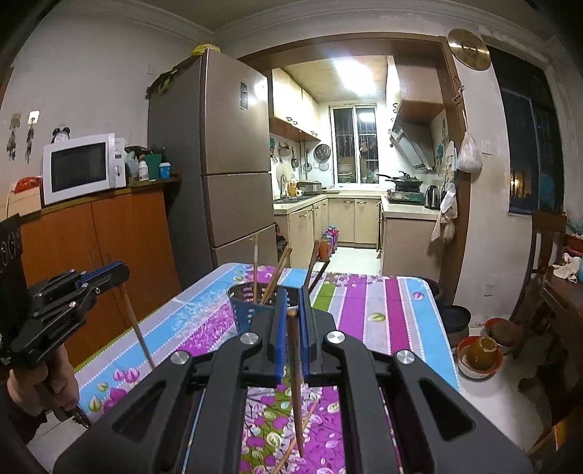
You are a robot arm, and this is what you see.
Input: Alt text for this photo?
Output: A gripper's view of a table with a striped floral cloth, with a tall grey fridge and a small kitchen behind it.
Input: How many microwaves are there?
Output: Just one.
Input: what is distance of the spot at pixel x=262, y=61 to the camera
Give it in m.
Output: Approximately 1.364 m
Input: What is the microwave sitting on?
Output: The microwave is on top of a brown wooden cabinet.
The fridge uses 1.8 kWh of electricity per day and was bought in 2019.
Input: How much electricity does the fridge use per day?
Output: The fridge uses 1.8 kWh per day.
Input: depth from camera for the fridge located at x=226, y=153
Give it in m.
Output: Approximately 1.019 m
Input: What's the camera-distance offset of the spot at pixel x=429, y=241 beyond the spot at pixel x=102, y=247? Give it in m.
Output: Approximately 0.804 m
